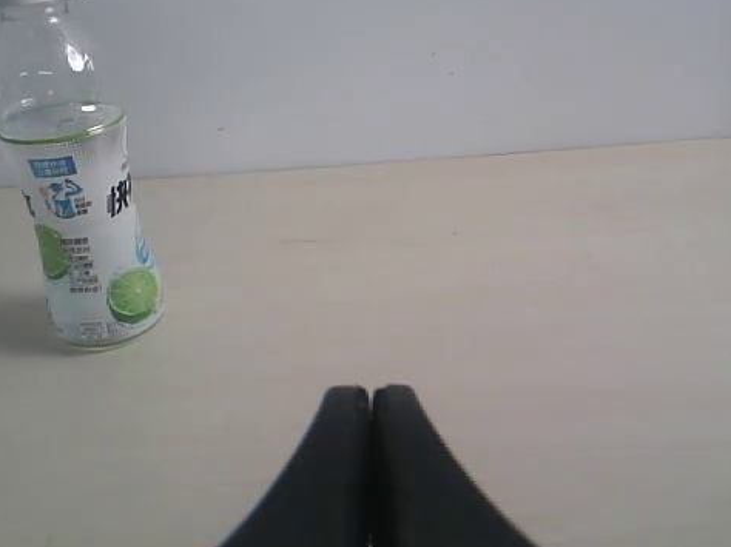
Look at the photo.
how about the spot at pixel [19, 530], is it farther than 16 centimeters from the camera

Yes

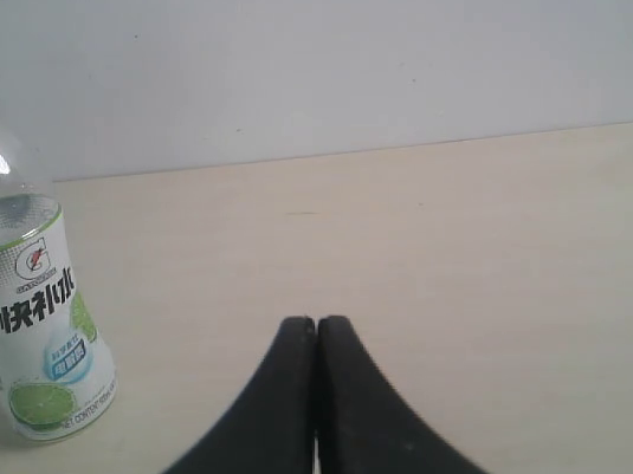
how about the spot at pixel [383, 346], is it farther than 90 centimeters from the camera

No

